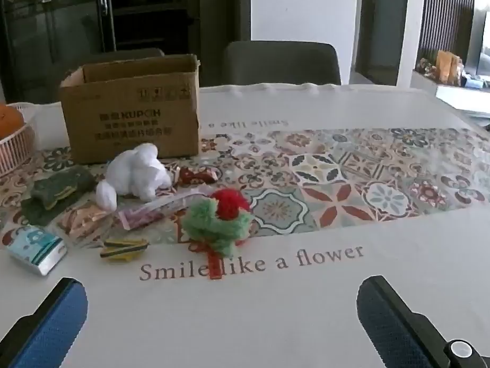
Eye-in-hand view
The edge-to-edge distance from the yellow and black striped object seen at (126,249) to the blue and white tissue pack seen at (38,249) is 5.6 centimetres.
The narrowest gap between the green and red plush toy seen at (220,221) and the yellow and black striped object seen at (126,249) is 4.7 centimetres.
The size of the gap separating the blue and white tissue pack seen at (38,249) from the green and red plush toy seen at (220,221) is 15.2 centimetres.
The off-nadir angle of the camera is 54 degrees.
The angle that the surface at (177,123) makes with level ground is 90 degrees.
